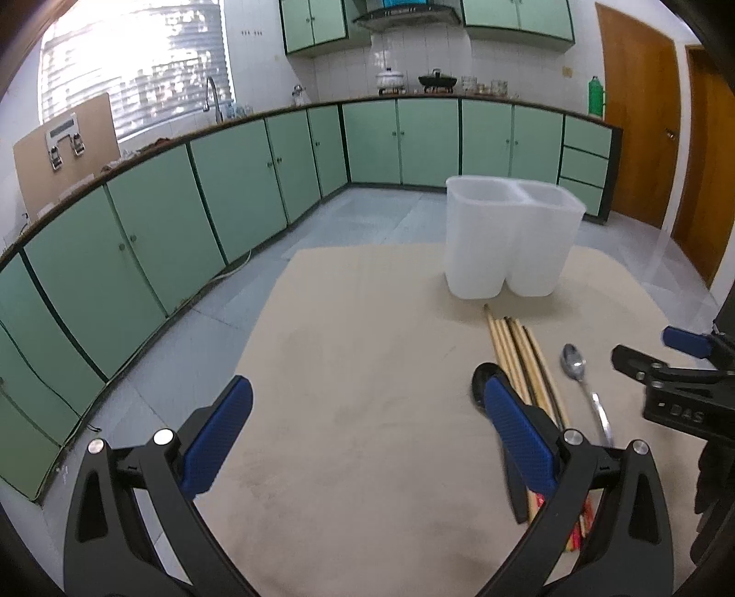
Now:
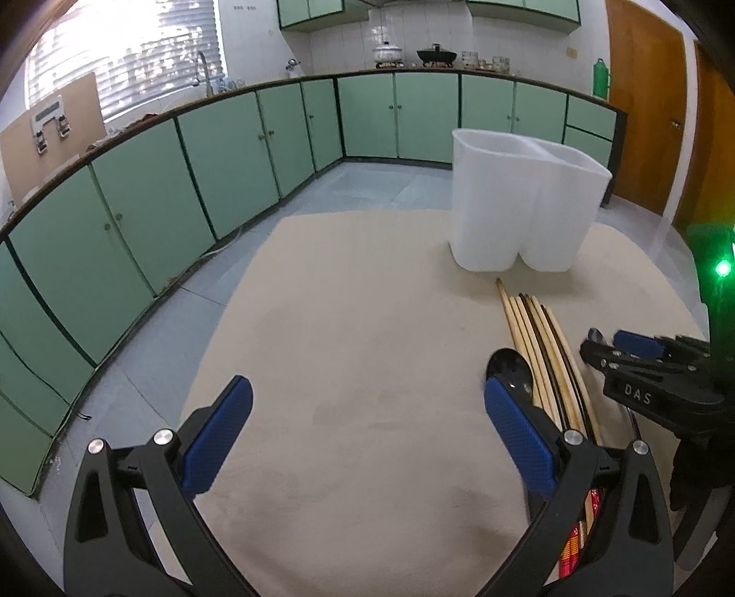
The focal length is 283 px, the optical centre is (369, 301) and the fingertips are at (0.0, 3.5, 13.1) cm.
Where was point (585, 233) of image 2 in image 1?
[564, 261]
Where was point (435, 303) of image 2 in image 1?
[431, 327]
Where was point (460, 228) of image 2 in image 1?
[451, 264]
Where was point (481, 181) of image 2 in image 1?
[468, 225]
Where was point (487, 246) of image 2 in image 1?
[476, 277]
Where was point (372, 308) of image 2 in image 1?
[377, 332]
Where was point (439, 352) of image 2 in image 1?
[433, 367]
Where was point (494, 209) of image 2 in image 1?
[480, 247]
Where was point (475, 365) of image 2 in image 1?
[463, 378]
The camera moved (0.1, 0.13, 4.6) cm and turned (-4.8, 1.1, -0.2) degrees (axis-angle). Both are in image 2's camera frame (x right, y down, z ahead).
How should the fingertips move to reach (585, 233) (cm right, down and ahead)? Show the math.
Same point in image 1: (564, 261)
Lens distortion: too large to triangulate
Estimated depth ≈ 20.7 cm
Right of the camera ≈ 20.8 cm
Down from the camera ≈ -6.5 cm
Offset = (right, down, depth) − fingertips = (20.8, -6.5, 20.7) − (0.0, 3.5, 13.1) = (20.8, -10.0, 7.6) cm
Would the fingertips close on that exact spot? no
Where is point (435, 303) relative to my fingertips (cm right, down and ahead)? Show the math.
Same point in image 1: (431, 327)
Lens distortion: small
With the camera's turn undone = (431, 327) rotated by (4.8, -1.1, 0.2) degrees = (425, 303)
Parallax in x = 425 − 435 = -10 px
Pixels from centre = 425 − 369 = 56 px
Depth = (focal length × move right − pixels from centre × move ahead) ÷ parallax = (283 × 0.1 − 56 × 4.6) ÷ (-10) = (28.3 − 257.6) ÷ (-10) = -229.3 ÷ (-10) = 22.9 cm
Right of the camera = (x − centre x) × depth ÷ focal length = (435 − 369) × 22.9 ÷ 283 = 5.3 cm
Down from the camera = (y − centre y) × depth ÷ focal length = (303 − 301) × 22.9 ÷ 283 = 0.2 cm
Offset = (right, down, depth) − fingertips = (5.3, 0.2, 22.9) − (0.0, 3.5, 13.1) = (5.3, -3.3, 9.8) cm
Would the fingertips close on that exact spot? no
